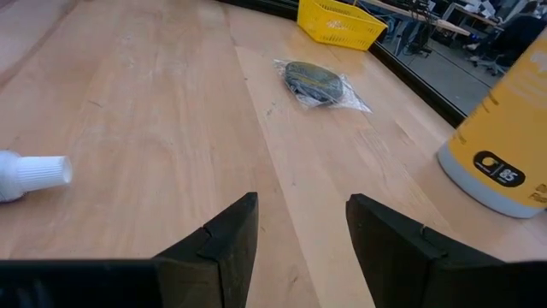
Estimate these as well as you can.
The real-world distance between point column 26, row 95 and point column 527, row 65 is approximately 395 millimeters.
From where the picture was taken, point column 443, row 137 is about 367 millimeters away.
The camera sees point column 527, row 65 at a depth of 233 millimeters.
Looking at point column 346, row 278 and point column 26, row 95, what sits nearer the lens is point column 346, row 278.
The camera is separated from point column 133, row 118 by 213 millimeters.
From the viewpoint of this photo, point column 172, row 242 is 149 millimeters away.
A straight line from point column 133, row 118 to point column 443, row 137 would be 366 millimeters long.
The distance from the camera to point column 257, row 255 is 160 millimeters.
